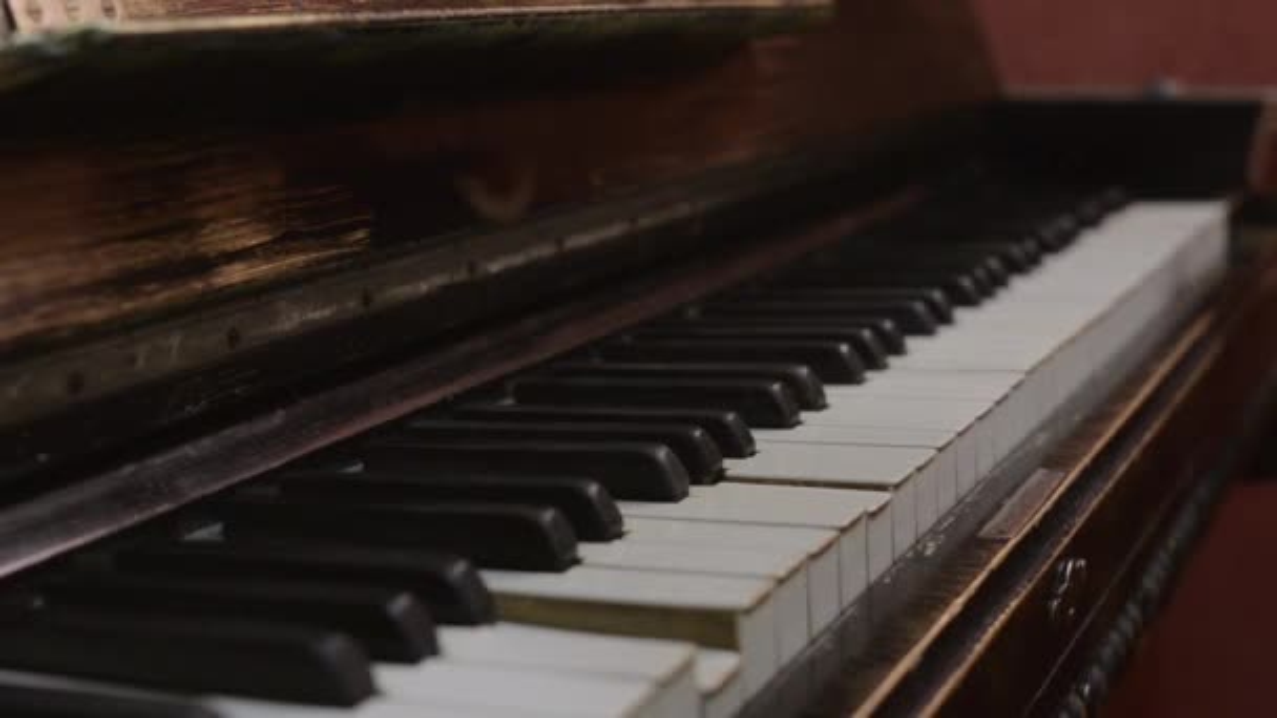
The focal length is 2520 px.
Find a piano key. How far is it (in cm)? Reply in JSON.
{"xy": [265, 603], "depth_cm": 47.3}
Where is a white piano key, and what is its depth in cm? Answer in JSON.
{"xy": [652, 607], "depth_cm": 47.5}
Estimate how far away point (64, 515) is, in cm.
51.3
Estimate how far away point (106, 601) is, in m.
0.49
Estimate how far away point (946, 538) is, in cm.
58.7
